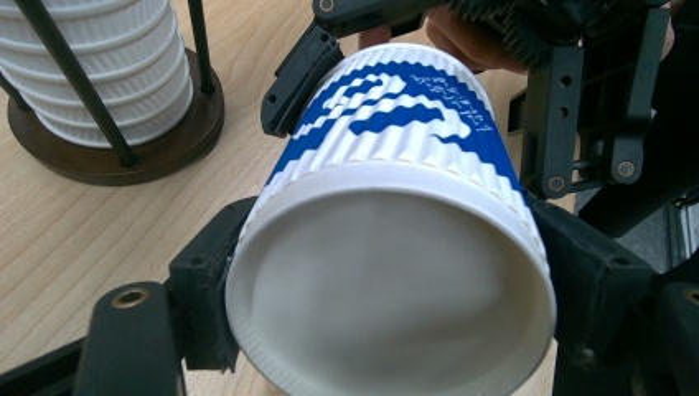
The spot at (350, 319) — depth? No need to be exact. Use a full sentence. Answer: Judging by eye, the spot at (350, 319) is 7 centimetres from the camera.
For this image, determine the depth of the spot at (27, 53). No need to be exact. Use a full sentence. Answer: Relative to the camera, the spot at (27, 53) sits at a depth of 14 centimetres.
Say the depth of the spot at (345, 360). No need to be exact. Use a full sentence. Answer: The estimated depth of the spot at (345, 360) from the camera is 7 centimetres.
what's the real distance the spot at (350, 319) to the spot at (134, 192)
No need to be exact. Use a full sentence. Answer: The estimated distance from the spot at (134, 192) to the spot at (350, 319) is 17 centimetres.
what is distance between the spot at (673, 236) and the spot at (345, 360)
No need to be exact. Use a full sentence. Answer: distance from the spot at (673, 236) to the spot at (345, 360) is roughly 146 centimetres
